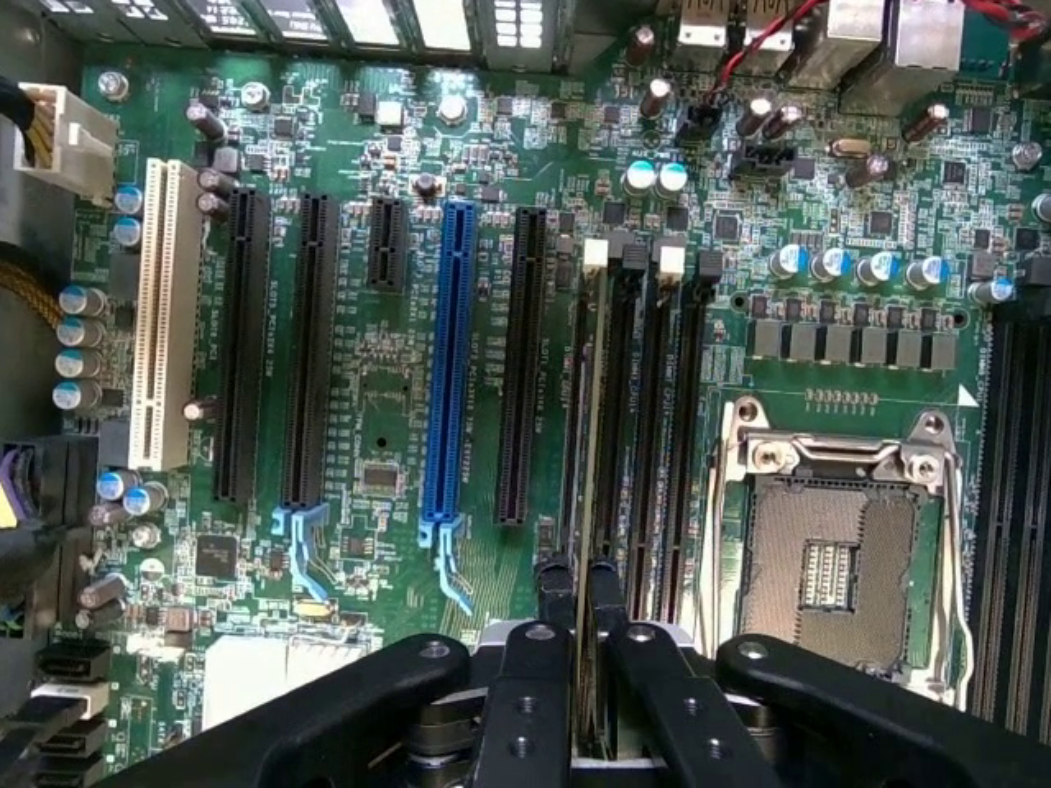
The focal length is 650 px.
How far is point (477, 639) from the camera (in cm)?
19.3
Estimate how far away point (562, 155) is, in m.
0.189
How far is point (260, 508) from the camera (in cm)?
19.2
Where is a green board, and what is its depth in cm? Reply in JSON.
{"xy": [564, 163], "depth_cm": 19.0}
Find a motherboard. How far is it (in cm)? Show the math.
Pixel: (457, 329)
Edges: (68, 409), (985, 395)
Apparent size = sqrt((985 - 68)^2 + (409 - 395)^2) = 917 px
True size: about 27.3 cm
Distance from the camera = focal length * true size / apparent size = 650 * 27.3 / 917 = 19.4 cm
